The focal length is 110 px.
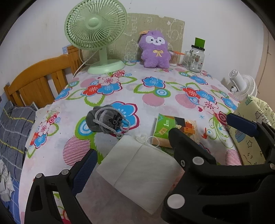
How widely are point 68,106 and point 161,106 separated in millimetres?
233

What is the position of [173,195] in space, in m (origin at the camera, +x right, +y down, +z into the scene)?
(0.016, 0.035, 0.038)

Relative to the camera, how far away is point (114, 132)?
156 mm

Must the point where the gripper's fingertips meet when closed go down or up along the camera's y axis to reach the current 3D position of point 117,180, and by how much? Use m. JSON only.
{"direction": "down", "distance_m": 0.031}

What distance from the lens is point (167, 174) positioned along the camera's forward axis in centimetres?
9.8

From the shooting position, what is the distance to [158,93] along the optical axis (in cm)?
27.0

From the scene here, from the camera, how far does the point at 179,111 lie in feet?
0.73

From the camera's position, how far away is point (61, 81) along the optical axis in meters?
0.49

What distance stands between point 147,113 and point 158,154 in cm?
11.5

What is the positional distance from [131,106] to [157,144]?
10.6 centimetres

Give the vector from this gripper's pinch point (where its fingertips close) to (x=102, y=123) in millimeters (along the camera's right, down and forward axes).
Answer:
(-52, -30, 19)

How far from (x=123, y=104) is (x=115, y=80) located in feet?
0.44

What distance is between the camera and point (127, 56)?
0.50 meters

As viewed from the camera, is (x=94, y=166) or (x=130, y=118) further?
(x=130, y=118)

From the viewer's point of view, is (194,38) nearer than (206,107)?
No

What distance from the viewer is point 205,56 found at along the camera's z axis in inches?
19.62

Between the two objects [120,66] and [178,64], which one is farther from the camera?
[178,64]

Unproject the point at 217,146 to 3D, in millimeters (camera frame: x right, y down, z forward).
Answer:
(151, 50, 156)

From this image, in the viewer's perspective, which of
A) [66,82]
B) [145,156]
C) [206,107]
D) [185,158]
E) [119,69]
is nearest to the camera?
[185,158]

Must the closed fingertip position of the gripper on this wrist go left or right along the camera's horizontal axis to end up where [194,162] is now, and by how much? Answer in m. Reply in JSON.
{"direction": "right", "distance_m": 0.032}

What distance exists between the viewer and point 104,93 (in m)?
0.27

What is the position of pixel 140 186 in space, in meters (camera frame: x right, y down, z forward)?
(0.001, 0.068, 0.094)

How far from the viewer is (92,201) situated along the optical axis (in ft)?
0.32

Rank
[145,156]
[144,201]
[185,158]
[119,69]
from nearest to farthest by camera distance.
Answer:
[185,158] < [144,201] < [145,156] < [119,69]

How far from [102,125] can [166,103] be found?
0.520 ft

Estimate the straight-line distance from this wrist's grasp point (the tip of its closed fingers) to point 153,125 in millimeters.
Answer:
72

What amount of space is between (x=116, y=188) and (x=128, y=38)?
1.944ft
